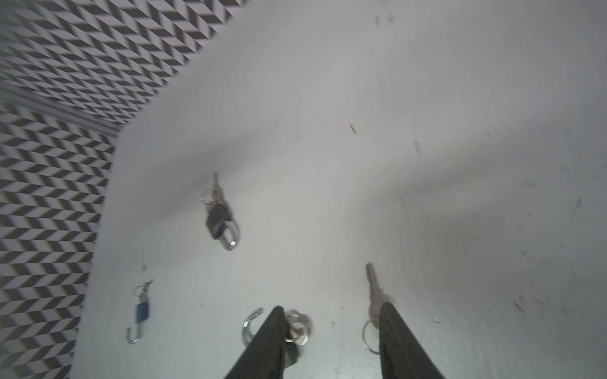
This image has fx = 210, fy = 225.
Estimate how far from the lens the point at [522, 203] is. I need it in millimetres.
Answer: About 116 millimetres.
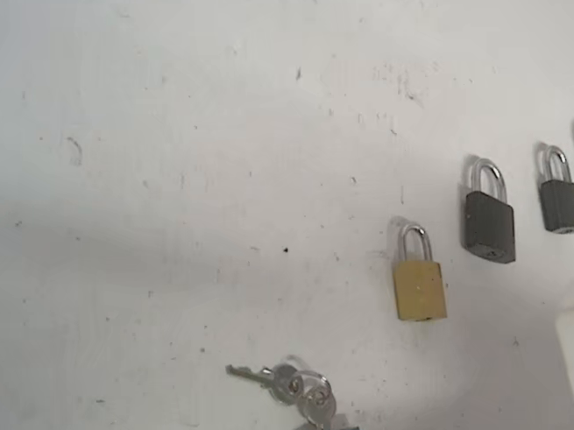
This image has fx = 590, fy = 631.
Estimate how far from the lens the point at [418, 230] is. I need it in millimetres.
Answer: About 273 millimetres.
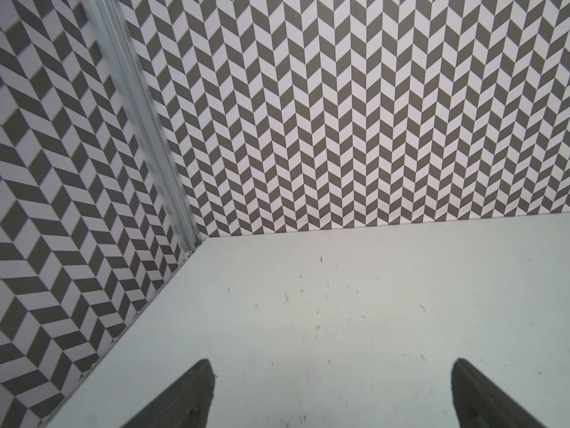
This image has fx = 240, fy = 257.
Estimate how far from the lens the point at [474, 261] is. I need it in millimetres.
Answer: About 316 millimetres.
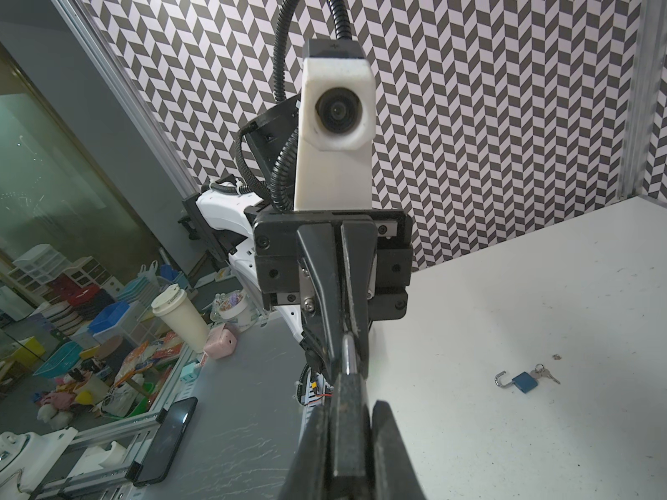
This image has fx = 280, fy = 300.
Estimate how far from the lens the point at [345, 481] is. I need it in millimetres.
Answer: About 63 millimetres.
